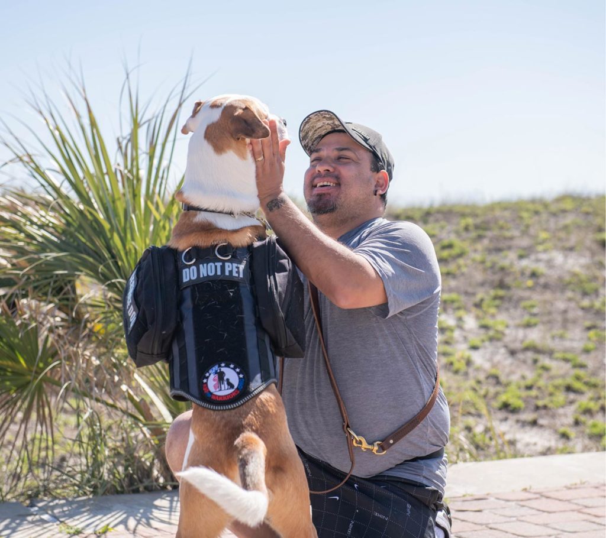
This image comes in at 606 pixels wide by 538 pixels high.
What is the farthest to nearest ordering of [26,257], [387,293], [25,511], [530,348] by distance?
[530,348]
[26,257]
[25,511]
[387,293]

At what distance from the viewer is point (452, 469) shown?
5.41 meters

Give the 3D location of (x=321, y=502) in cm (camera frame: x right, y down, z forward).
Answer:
(8, 99, 302)

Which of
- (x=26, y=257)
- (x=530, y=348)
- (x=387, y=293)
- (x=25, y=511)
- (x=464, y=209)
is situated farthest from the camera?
(x=464, y=209)

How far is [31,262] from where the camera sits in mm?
4969

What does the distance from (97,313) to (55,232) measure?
26.2 inches

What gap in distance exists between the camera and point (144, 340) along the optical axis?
241 centimetres

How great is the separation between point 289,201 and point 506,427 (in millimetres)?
7504

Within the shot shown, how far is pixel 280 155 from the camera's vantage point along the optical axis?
8.94ft

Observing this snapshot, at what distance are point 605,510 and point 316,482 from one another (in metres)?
2.41

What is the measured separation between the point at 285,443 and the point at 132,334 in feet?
2.09

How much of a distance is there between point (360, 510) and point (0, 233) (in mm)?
3483

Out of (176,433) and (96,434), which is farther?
(96,434)

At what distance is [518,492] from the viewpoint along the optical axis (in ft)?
15.9

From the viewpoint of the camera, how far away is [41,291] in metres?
4.99

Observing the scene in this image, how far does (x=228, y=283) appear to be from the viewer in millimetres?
2412

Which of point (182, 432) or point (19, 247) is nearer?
point (182, 432)

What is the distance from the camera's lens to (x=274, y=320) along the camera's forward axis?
7.95 feet

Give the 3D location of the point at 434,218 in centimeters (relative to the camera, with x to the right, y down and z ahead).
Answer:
(286, -110, 1548)

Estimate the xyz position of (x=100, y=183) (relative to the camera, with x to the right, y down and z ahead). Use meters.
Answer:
(-1.40, -0.59, 4.92)

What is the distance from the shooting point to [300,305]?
2586 millimetres

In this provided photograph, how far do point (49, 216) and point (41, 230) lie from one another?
122 millimetres

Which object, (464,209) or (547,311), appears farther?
(464,209)
